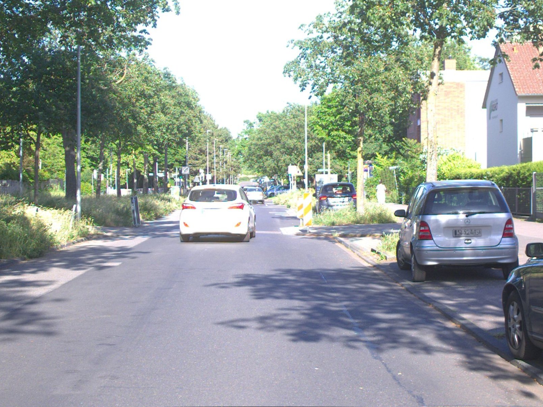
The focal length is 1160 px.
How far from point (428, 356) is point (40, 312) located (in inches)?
209

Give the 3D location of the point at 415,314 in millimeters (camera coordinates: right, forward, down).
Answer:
(1719, 13947, 1321)

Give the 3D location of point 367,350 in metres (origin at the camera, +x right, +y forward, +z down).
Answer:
(0.91, 11.07, 1.39)

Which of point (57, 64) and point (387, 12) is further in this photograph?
point (57, 64)

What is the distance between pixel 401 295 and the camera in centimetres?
1667

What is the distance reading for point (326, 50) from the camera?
1606 inches

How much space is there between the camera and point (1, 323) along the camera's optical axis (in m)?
12.8

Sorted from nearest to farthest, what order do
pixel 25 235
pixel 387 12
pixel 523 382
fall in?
pixel 523 382 < pixel 387 12 < pixel 25 235

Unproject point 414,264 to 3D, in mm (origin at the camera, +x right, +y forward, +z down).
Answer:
(2538, 20742, 1084)

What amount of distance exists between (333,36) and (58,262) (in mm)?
21489

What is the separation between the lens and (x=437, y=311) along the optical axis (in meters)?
14.5

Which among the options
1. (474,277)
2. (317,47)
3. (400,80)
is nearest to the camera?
(474,277)

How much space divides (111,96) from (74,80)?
2148 millimetres

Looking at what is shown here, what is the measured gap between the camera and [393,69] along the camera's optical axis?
131 ft

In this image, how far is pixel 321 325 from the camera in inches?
498

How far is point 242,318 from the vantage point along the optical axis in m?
13.2

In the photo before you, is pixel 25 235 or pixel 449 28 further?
pixel 449 28

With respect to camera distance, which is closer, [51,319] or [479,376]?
[479,376]

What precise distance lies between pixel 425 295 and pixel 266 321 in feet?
14.1

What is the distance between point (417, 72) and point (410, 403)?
34.4 metres

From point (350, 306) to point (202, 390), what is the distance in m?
6.45

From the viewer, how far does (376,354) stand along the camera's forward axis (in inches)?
424

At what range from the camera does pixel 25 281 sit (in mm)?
18300
